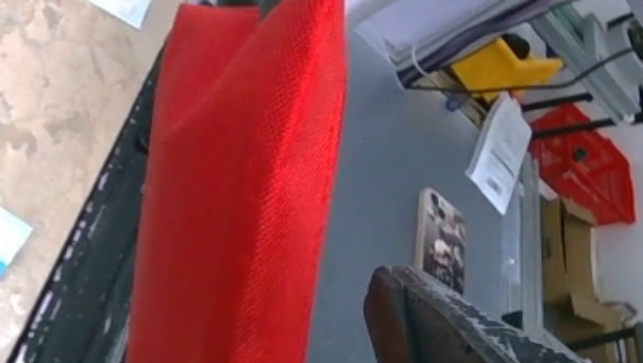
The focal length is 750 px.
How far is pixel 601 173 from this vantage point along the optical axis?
3102mm

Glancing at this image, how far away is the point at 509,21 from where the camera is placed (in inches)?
34.76

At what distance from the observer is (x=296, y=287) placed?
0.168 meters

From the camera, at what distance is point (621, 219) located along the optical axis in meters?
3.090

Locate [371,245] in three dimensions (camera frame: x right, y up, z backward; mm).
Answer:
(47, -64, -770)

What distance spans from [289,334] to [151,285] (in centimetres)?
4.7

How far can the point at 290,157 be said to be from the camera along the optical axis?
6.51 inches

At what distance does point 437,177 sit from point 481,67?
0.181m

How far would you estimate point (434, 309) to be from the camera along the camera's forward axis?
0.128 m

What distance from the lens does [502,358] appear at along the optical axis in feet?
0.341

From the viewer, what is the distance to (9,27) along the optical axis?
0.546m

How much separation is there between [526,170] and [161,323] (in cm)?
97.4

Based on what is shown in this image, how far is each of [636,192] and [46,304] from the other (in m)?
3.008

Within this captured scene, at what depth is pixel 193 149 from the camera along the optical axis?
18.7cm

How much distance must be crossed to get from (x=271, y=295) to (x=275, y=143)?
33 mm

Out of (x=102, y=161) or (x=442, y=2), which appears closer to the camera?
(x=102, y=161)

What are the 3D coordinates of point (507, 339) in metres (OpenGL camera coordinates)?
(0.026, -0.023, -0.112)

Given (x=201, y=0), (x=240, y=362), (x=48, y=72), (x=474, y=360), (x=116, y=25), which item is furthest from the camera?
(x=201, y=0)

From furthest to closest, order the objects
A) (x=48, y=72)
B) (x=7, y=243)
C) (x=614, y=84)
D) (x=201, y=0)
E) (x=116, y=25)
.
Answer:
(x=614, y=84), (x=201, y=0), (x=116, y=25), (x=48, y=72), (x=7, y=243)

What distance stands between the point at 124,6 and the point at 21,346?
1.050 feet

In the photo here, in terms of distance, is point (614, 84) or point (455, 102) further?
point (614, 84)

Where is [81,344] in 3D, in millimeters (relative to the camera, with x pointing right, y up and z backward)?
(-162, -110, -492)

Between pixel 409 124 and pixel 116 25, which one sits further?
pixel 409 124
